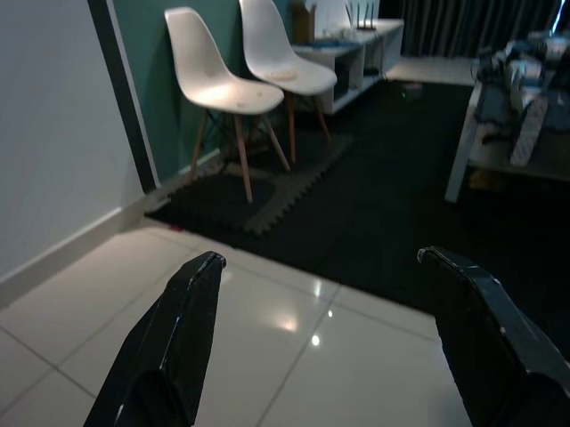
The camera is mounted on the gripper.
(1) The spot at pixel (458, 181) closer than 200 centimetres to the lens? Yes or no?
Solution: yes
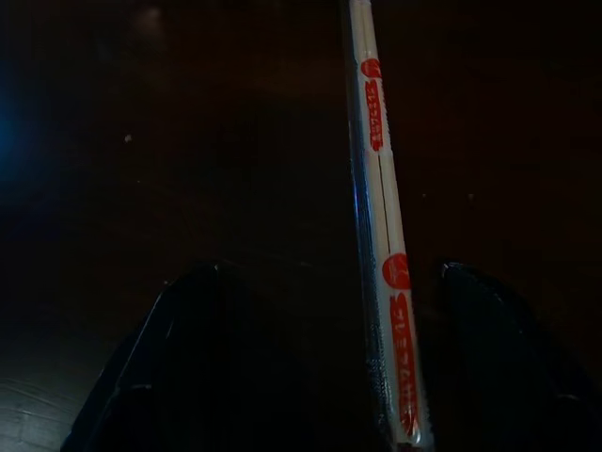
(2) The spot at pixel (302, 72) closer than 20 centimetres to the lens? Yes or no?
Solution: yes
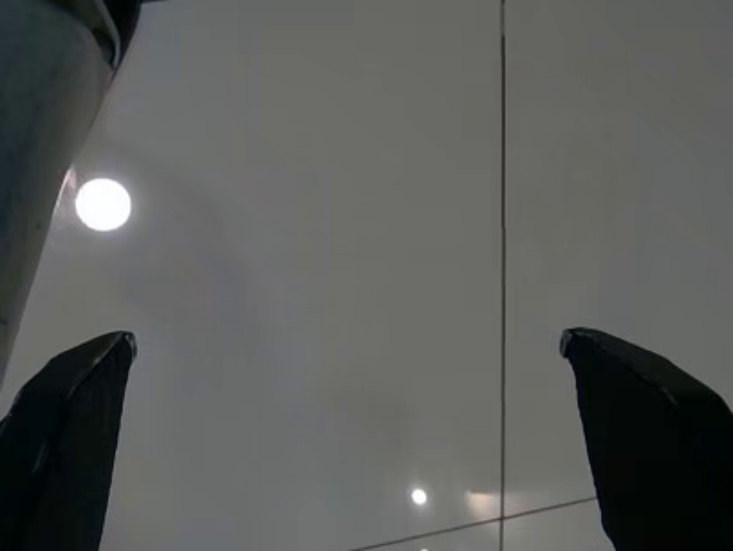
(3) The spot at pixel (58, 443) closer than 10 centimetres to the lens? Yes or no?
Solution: yes
